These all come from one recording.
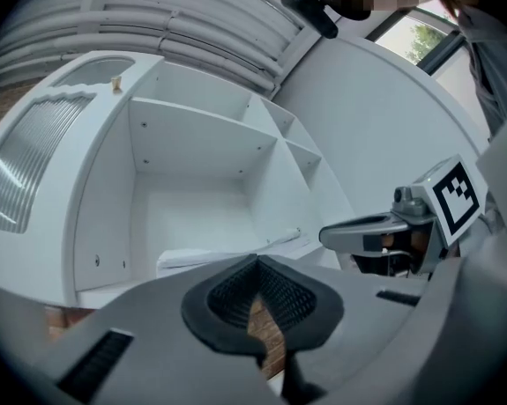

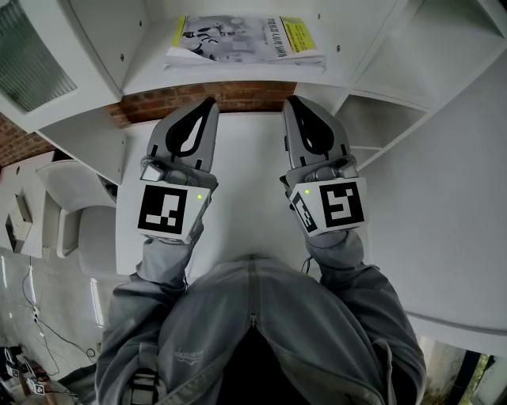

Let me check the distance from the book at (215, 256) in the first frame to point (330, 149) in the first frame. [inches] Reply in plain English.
Estimated: 39.1 inches.
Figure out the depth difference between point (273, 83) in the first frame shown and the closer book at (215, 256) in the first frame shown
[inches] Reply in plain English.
Around 31.3 inches deeper.
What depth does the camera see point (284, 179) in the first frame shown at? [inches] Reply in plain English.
Somewhere near 14.1 inches.
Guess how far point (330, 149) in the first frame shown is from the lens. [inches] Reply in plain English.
32.4 inches, roughly.
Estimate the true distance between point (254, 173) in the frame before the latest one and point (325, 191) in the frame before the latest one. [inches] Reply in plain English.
Around 12.9 inches, point to point.
